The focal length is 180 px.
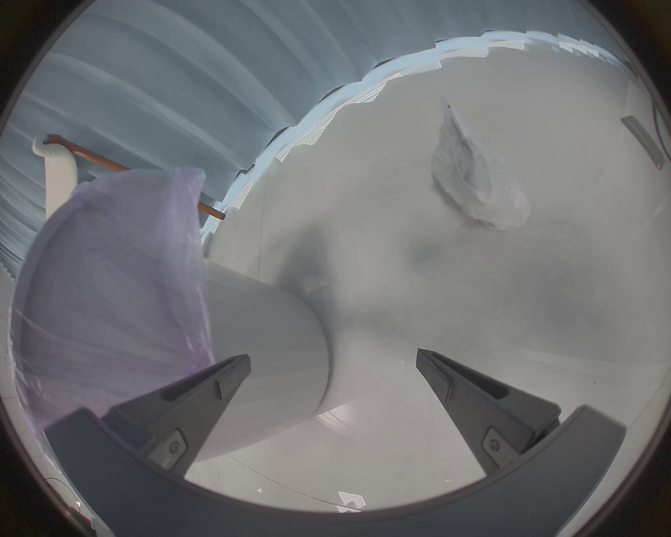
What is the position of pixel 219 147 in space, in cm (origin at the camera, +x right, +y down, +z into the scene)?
(-34.1, -35.6, 41.8)

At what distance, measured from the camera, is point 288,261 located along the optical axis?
0.290 metres

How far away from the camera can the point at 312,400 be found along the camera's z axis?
0.165 metres

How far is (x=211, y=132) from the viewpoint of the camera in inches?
14.53

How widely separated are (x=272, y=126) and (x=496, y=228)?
0.630m

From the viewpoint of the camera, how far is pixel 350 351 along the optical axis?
18.5cm

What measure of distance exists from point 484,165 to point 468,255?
84 millimetres

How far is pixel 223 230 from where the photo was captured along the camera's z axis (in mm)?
563

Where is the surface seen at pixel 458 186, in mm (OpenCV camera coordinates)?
(96, -64, 117)

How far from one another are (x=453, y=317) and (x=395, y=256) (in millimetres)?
85

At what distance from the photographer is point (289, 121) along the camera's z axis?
40.5 centimetres

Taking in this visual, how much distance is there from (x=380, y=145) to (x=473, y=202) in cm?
21.0

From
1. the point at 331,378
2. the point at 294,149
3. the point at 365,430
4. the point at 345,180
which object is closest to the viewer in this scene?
the point at 365,430

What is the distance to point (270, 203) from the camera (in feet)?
1.318

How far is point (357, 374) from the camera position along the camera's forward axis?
0.561ft

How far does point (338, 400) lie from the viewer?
6.77 inches

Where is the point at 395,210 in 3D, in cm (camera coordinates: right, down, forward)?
(7.2, -7.0, 20.6)

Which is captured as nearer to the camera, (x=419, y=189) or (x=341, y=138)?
(x=419, y=189)

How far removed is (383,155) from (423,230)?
0.497 feet

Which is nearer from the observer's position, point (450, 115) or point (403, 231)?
point (450, 115)

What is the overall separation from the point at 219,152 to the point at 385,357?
2.155 feet

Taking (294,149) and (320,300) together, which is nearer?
(320,300)

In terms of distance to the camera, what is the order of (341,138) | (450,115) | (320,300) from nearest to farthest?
(450,115)
(320,300)
(341,138)
